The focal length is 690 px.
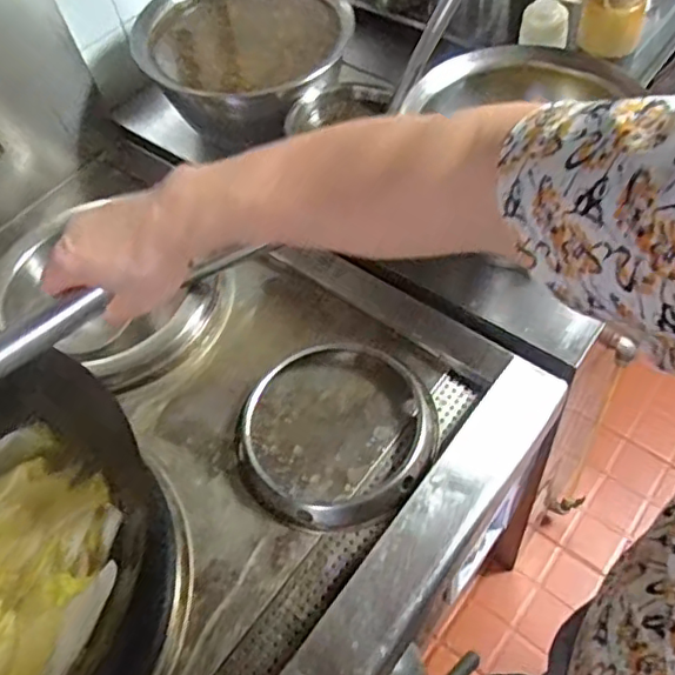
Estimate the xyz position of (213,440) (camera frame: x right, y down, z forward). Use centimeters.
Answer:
(-14.1, 11.7, 80.9)

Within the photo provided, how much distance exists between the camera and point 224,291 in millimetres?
911

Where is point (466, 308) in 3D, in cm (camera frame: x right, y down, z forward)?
(15.0, -3.4, 79.7)

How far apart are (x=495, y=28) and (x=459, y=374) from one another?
603mm

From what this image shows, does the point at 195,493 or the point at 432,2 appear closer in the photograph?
the point at 195,493

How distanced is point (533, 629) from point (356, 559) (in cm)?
80.2

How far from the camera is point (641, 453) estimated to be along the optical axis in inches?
59.66

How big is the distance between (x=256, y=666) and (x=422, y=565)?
182 mm

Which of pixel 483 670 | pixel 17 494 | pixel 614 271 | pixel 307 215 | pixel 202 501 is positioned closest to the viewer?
pixel 614 271

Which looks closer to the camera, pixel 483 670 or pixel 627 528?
pixel 483 670

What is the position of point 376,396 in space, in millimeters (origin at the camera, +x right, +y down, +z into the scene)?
(46, 68, 797)

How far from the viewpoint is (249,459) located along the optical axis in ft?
2.47

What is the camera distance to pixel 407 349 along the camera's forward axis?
0.83 meters

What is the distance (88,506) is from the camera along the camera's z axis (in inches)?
25.96

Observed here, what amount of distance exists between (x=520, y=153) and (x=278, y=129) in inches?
23.44

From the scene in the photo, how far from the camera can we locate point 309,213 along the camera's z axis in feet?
1.47

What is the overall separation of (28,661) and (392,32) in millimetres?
975

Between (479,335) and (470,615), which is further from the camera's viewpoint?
(470,615)

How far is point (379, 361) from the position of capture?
0.81 meters

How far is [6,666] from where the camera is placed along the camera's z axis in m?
0.60

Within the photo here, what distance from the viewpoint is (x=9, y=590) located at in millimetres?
632

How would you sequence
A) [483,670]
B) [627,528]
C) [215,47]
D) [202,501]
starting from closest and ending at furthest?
[202,501], [215,47], [483,670], [627,528]

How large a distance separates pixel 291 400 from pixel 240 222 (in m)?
0.39
